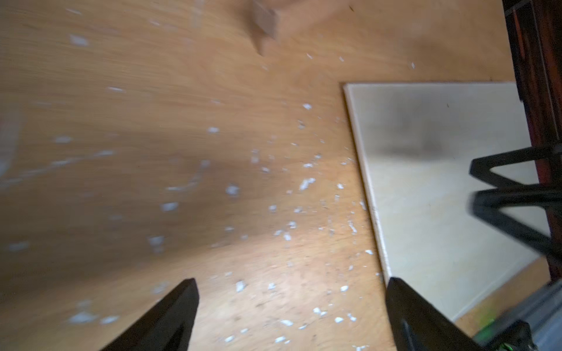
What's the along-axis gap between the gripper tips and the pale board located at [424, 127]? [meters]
approximately 0.225 m
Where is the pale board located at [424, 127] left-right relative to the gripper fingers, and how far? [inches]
right by 7.8 in
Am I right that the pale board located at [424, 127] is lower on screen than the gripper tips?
no
